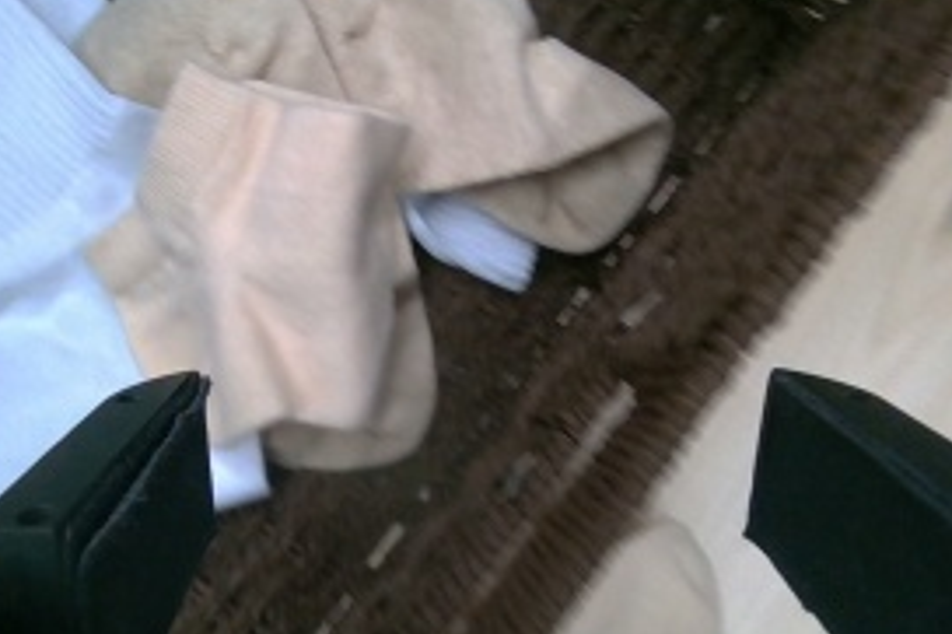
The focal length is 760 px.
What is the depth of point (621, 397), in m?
0.168
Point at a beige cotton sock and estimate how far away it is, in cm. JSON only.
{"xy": [257, 260], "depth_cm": 18.7}
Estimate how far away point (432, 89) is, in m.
0.224
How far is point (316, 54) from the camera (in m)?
0.217
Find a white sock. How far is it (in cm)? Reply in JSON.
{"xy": [40, 134], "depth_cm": 21.1}
